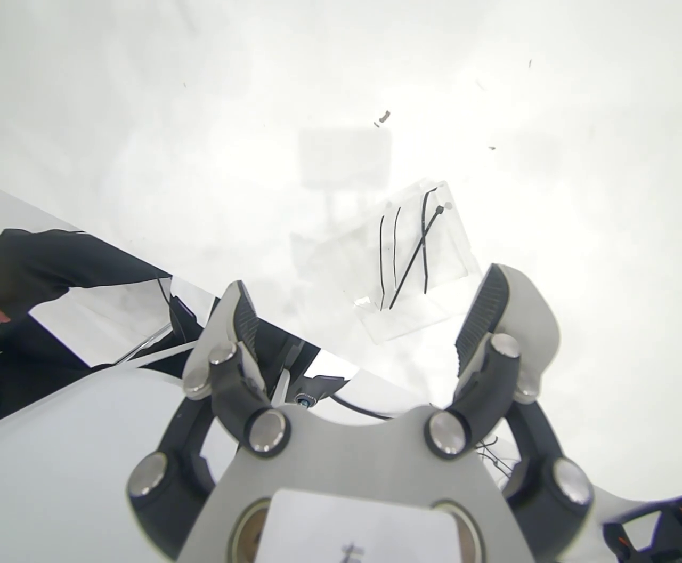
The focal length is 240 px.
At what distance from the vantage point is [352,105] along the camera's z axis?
156mm

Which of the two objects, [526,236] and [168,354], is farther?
[168,354]

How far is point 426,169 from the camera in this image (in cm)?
16.7

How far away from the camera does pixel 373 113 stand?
157 mm

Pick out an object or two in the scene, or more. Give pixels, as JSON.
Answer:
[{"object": "clear shallow tray", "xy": [396, 326]}]

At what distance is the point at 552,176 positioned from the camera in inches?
6.34

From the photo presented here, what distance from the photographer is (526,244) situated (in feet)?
0.591

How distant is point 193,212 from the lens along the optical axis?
0.196 m

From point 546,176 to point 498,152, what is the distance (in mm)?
37

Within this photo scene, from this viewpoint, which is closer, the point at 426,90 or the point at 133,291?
the point at 426,90

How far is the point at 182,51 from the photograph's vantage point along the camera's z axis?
0.154 m

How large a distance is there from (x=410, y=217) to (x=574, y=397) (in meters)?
0.242

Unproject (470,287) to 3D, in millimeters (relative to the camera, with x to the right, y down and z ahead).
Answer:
(91, 20, 197)

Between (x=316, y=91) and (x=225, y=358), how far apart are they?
0.163m

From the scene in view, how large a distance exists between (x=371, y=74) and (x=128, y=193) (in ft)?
0.693

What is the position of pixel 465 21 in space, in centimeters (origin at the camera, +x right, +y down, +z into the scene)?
(5.9, -13.8, 13.5)

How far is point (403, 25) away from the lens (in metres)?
0.138

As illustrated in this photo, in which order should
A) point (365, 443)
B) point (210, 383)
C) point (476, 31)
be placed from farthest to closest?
point (476, 31), point (210, 383), point (365, 443)
